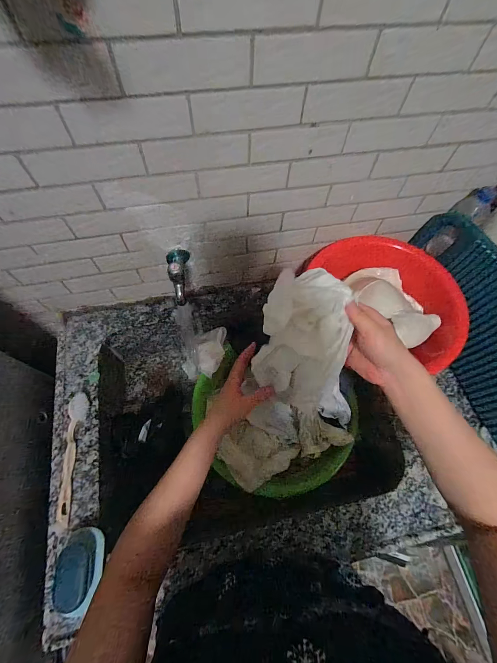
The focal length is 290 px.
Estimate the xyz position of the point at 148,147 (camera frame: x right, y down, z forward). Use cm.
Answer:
(-13.6, -24.7, 40.6)

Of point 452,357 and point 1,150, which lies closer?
point 1,150

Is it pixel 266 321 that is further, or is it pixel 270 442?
pixel 270 442

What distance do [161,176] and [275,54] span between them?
20.6cm

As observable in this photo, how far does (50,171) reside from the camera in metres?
0.411

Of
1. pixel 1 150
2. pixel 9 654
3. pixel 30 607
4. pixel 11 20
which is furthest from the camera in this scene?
pixel 30 607

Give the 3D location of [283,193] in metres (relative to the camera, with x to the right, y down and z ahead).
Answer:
(0.061, -0.239, 0.520)

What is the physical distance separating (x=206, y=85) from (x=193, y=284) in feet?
1.268

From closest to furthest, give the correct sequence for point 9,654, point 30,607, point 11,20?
point 11,20
point 9,654
point 30,607

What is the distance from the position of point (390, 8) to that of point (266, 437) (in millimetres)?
707

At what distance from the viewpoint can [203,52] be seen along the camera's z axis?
33.1 centimetres

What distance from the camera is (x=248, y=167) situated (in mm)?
461

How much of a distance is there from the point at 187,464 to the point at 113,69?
473 millimetres

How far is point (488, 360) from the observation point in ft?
1.895

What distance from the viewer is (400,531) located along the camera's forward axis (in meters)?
0.518

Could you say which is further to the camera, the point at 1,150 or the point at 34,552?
the point at 34,552

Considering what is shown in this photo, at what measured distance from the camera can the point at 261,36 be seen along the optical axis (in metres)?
0.329

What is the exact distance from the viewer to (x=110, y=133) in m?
0.384

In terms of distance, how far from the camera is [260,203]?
0.530 m

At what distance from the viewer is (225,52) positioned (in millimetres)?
336

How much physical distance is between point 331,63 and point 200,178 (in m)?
0.218

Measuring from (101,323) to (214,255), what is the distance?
0.314 m

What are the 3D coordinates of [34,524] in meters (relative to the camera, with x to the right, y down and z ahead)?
(-0.392, 0.356, 0.529)
